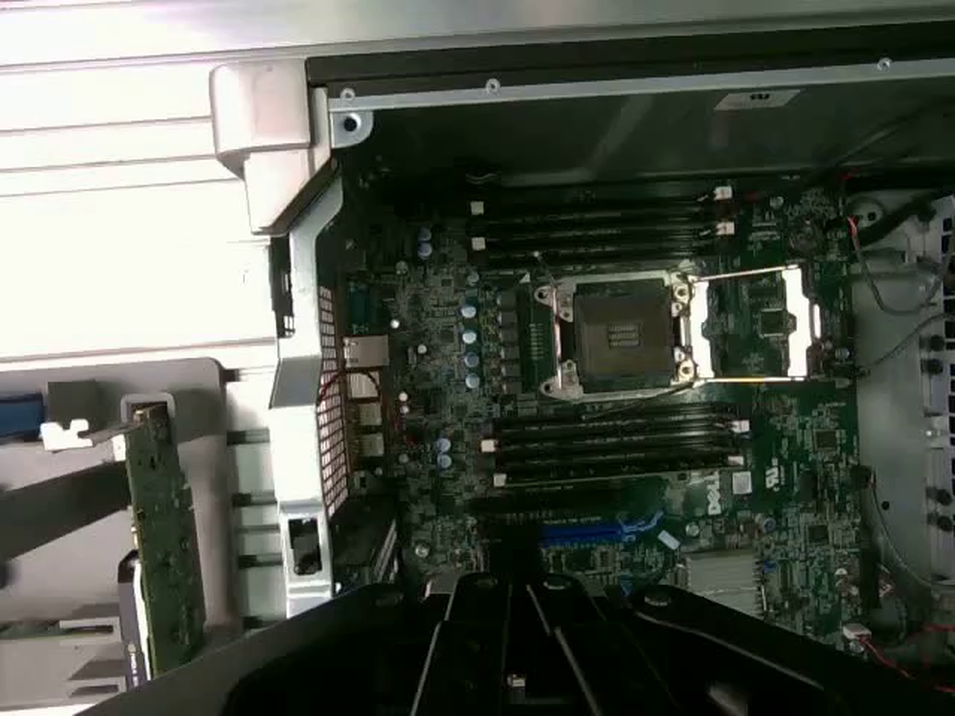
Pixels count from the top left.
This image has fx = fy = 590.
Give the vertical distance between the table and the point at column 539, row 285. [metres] 0.017 metres
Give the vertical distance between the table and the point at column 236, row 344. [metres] 0.000 metres
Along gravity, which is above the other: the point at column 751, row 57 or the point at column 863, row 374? the point at column 751, row 57
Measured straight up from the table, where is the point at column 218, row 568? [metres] 0.000 metres
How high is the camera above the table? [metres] 0.368 metres
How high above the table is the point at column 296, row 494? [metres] 0.166 metres
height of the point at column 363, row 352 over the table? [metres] 0.046 metres
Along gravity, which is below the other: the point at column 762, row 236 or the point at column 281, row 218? the point at column 762, row 236
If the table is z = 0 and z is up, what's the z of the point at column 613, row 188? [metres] 0.019 metres
